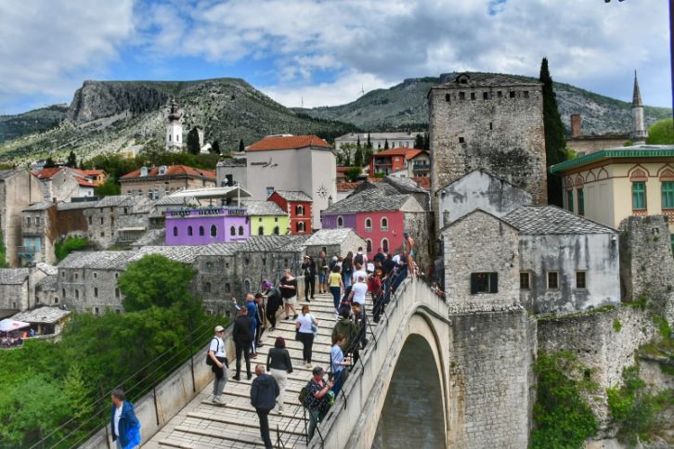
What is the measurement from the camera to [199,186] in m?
66.2

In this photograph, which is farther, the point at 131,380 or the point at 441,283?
the point at 131,380

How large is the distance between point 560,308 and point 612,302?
1.98 metres

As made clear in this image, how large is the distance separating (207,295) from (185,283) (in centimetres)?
167

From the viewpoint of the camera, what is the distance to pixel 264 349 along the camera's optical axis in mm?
11703

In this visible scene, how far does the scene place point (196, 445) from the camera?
8672 mm

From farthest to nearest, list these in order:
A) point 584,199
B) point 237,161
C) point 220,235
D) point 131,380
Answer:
point 237,161
point 220,235
point 131,380
point 584,199

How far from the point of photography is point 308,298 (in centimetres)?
1546

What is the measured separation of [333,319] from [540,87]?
68.2 feet

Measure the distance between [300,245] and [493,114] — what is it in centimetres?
1295

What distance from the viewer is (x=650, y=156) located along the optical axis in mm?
22094

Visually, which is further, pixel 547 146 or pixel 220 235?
pixel 220 235

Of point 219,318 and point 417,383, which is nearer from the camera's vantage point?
point 417,383

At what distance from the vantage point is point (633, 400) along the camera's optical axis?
826 inches

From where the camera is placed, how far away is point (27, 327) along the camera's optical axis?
41719 mm

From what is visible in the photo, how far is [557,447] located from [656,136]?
103 feet

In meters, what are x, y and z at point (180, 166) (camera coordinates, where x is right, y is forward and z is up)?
(-18.93, 66.62, 7.02)

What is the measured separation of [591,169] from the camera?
24.0 m

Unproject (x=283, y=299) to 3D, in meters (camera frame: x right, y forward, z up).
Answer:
(-1.30, 13.43, -1.82)

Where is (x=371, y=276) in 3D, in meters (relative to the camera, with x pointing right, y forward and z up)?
(0.93, 14.77, -1.41)

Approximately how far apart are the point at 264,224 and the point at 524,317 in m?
27.7

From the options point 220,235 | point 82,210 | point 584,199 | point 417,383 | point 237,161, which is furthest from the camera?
point 237,161

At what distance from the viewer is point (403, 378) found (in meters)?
19.5
